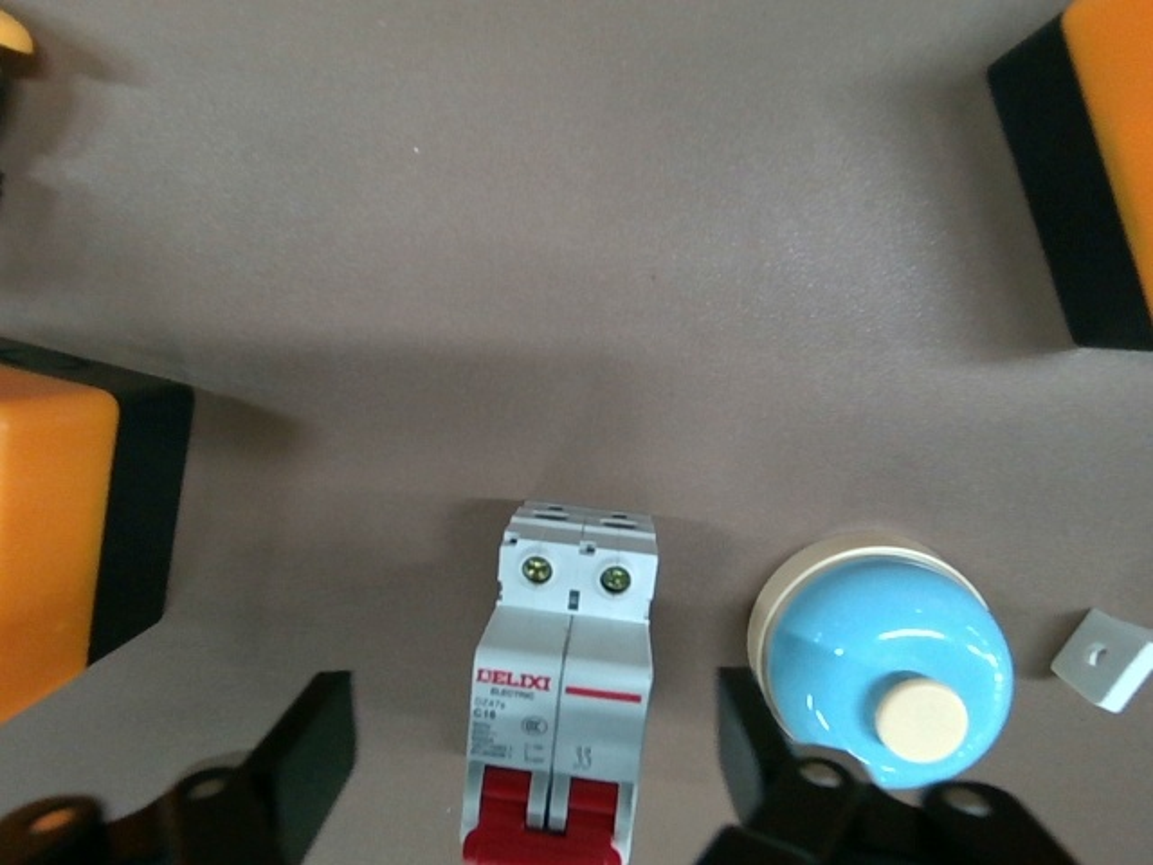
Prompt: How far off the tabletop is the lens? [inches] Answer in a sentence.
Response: The camera is at 7.5 in.

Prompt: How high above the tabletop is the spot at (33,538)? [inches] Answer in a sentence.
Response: It's 2.1 in up.

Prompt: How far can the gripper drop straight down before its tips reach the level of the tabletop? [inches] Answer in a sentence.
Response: The tips are 1.5 in up.

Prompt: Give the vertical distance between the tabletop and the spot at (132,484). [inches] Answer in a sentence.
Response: It's 0.9 in up.

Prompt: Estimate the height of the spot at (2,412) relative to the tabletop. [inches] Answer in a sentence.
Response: It's 2.4 in up.

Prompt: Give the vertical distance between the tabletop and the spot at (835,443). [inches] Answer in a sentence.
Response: It's 0.0 in up.

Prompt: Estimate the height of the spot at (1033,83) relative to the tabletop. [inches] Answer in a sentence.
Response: Its height is 0.7 in.

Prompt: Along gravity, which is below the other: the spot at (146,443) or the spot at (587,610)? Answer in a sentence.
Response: It's the spot at (146,443).

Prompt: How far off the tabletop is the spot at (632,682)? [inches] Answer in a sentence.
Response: It's 2.4 in up.

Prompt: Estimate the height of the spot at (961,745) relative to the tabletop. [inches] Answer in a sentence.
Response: It's 1.5 in up.

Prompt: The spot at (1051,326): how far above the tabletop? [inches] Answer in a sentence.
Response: It's 0.0 in up.

